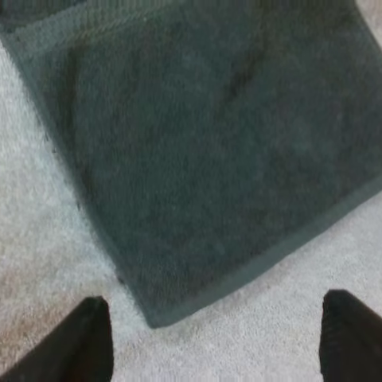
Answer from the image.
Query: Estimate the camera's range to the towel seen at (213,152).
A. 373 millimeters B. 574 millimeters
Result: A
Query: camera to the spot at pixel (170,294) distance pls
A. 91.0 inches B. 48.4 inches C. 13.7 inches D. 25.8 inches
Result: C
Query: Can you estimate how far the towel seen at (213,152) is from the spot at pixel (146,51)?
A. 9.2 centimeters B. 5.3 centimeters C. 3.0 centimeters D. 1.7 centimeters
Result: A
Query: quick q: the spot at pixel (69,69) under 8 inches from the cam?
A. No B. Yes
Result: A
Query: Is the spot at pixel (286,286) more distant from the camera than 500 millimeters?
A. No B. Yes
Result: A
